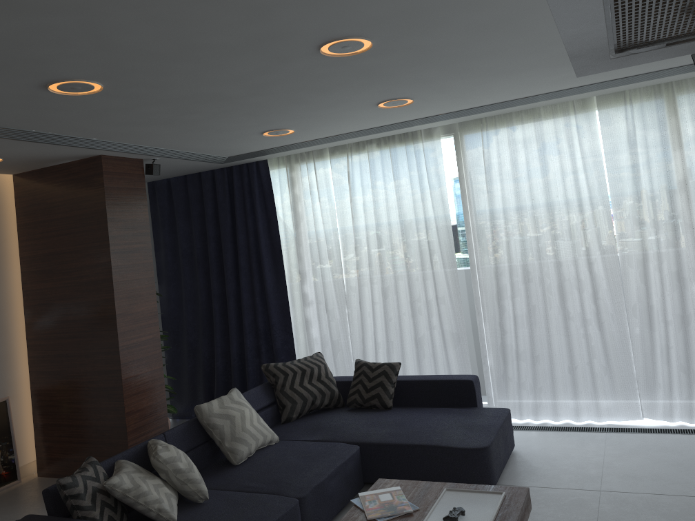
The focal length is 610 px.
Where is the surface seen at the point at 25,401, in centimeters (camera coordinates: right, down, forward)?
(-275, 120, 532)

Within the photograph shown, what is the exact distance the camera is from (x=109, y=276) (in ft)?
15.7

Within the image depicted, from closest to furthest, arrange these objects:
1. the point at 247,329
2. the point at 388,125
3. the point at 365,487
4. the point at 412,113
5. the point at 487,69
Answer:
the point at 487,69 → the point at 365,487 → the point at 412,113 → the point at 388,125 → the point at 247,329

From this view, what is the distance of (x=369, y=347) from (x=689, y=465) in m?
2.70

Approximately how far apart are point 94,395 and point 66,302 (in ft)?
2.56

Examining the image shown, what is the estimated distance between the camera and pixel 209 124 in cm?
411

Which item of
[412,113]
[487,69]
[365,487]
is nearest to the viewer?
[487,69]

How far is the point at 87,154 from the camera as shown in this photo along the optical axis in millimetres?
4659

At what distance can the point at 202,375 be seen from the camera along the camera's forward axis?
6486 mm

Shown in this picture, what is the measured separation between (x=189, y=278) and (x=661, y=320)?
4452mm

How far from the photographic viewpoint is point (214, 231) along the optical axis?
6.34 metres

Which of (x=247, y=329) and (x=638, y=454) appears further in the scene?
(x=247, y=329)

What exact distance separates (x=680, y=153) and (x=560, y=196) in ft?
3.01

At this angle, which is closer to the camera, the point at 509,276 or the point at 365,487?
the point at 365,487

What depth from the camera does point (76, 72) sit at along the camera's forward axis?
107 inches

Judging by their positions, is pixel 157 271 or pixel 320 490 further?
pixel 157 271

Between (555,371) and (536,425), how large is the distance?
46 centimetres

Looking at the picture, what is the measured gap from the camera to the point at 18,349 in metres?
5.30

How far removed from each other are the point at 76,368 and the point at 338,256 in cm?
243

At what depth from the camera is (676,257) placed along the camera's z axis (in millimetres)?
4561

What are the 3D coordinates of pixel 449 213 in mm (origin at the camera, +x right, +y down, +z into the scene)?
(901, -417, 5343)

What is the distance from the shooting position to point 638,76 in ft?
13.6

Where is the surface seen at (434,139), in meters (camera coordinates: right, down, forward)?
(0.77, -1.08, 5.35)
